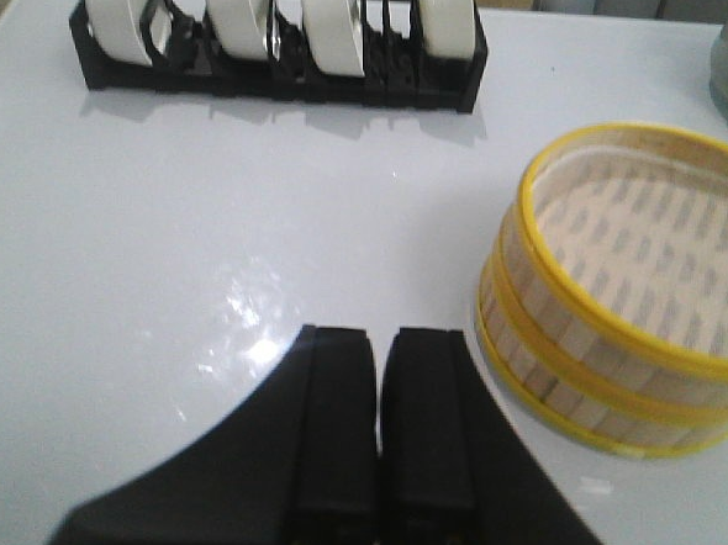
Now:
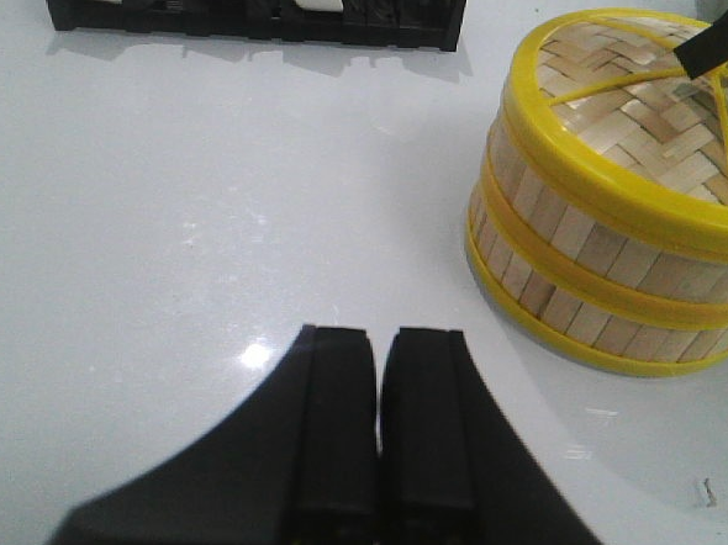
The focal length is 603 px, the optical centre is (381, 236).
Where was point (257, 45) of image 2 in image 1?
[280, 105]
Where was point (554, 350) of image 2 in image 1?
[557, 433]
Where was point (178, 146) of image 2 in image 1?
[206, 214]
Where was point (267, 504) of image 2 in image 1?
on the gripper
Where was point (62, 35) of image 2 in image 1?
[93, 94]
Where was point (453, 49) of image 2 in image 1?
[469, 112]
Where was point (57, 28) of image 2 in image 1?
[89, 87]
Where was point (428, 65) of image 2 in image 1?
[443, 128]
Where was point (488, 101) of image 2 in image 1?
[499, 167]
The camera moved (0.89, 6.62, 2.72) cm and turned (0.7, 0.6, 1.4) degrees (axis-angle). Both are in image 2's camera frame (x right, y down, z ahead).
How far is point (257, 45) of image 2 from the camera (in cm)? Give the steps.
In image 1: (280, 105)
Lens distortion: small
Without the rotation = (280, 105) rotated by (-0.7, -0.6, -1.4) degrees = (271, 115)
Parallax in y = 115 - 45 = 70 px
Pixels from centre = 115 - 236 = -121 px
Depth = (focal length * move down - pixels from centre * move ahead) / parallax = (603 * 6.62 - (-121) * 2.72) / 70 = (3991.86 - (-329.12)) / 70 = 4320.98 / 70 = 61.7 cm
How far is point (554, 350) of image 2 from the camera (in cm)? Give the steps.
In image 1: (557, 433)
Lens distortion: small
Without the rotation = (557, 433) rotated by (-0.7, -0.6, -1.4) degrees = (556, 436)
Parallax in y = 436 - 350 = 86 px
Pixels from centre = 436 - 236 = 200 px
Depth = (focal length * move down - pixels from centre * move ahead) / parallax = (603 * 6.62 - 200 * 2.72) / 86 = (3991.86 - 544) / 86 = 3447.86 / 86 = 40.1 cm
